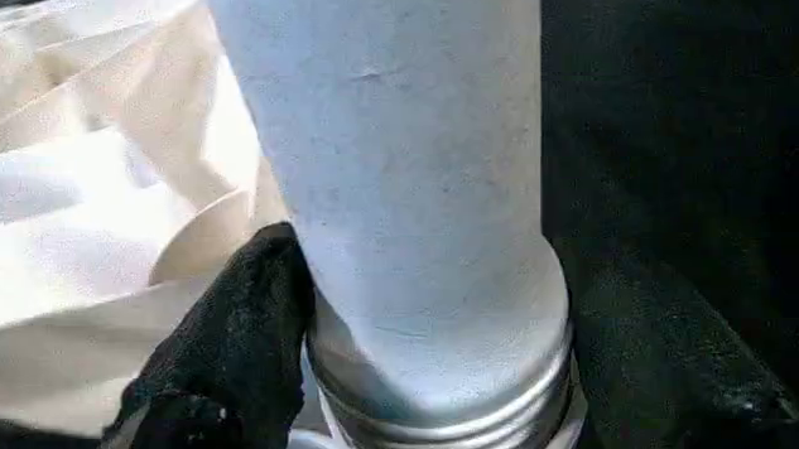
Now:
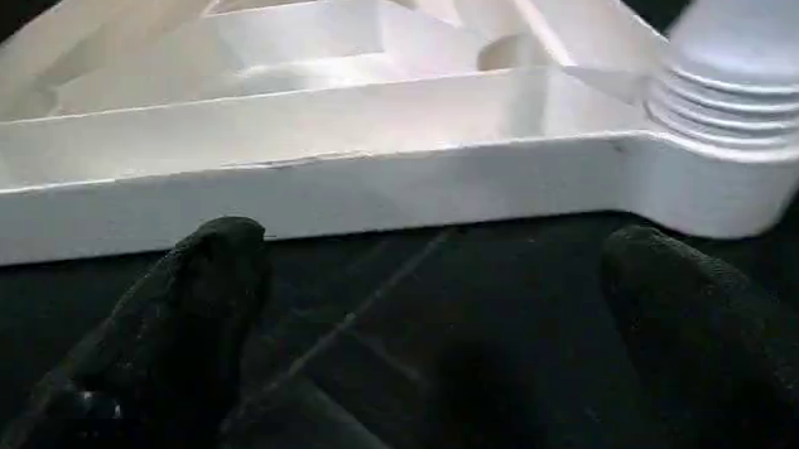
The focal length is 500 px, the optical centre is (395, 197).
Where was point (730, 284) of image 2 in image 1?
on the gripper
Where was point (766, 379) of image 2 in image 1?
on the gripper
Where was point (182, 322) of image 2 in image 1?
on the gripper
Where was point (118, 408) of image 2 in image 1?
on the gripper
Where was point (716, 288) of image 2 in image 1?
on the gripper
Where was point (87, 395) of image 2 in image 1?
on the gripper
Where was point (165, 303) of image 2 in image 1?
on the gripper
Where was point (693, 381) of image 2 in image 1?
on the gripper
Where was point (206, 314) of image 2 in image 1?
on the gripper
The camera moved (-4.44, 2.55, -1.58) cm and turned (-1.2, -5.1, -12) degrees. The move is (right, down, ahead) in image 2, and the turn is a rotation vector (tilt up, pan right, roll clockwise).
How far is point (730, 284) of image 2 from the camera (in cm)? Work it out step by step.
Match in image 1: it moves with the camera, so can't triangulate
Depth by eye ≈ 7.1 cm
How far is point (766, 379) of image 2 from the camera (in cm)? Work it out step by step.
Match in image 1: it moves with the camera, so can't triangulate
Depth by eye ≈ 5.8 cm
